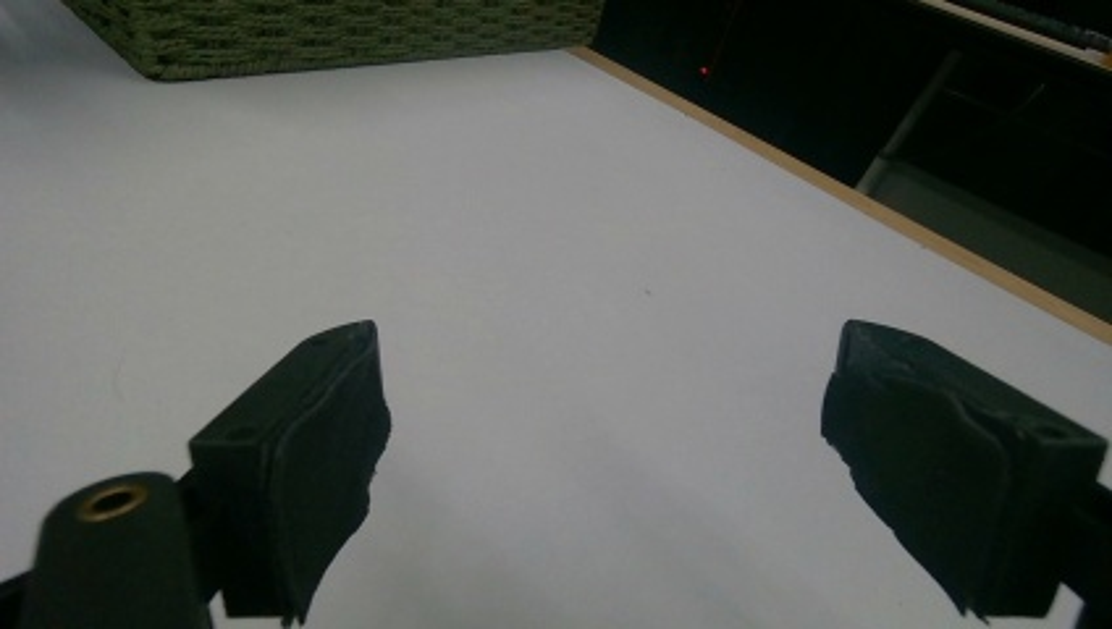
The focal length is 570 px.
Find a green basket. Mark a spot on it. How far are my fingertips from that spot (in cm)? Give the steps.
Where the fingertips would meet: pixel (600, 347), depth: about 11.2 cm
Green basket: pixel (182, 40), depth: about 29.0 cm
Ahead = object depth - fingertip depth = 29.0 - 11.2 = 17.8 cm
Right of the fingertips: about -20.0 cm
Down from the fingertips: about -14.7 cm
Distance = sqrt(ahead^2 + right^2 + down^2) = sqrt(17.8^2 + (-20.0)^2 + (-14.7)^2) = 30.5 cm
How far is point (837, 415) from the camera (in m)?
0.093
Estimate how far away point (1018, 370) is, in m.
0.293
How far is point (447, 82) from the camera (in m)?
0.388
